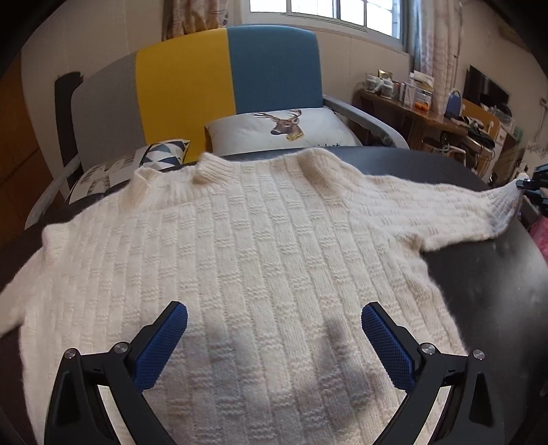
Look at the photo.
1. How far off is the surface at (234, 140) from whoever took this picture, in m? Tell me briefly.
0.580 m, roughly.
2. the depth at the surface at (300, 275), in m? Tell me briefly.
About 0.158 m.
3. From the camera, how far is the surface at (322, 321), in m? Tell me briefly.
About 0.133 m.
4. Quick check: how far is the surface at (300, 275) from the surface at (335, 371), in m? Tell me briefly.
Straight line: 0.076 m.
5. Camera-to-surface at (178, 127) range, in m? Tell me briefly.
Approximately 0.665 m.
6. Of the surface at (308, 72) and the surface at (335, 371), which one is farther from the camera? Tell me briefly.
The surface at (308, 72), by depth.
